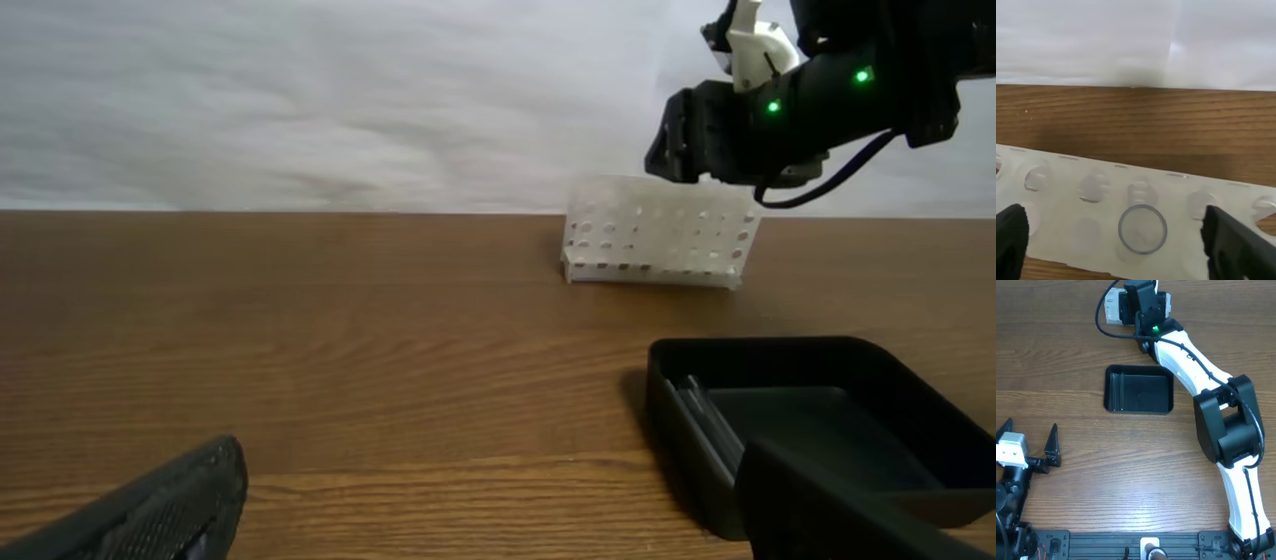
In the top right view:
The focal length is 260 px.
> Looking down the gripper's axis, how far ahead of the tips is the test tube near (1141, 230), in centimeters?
around 1.6 centimeters
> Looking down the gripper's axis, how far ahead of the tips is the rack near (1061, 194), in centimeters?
around 3.0 centimeters
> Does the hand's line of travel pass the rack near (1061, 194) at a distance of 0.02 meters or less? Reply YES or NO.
NO
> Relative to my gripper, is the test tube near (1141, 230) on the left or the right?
right
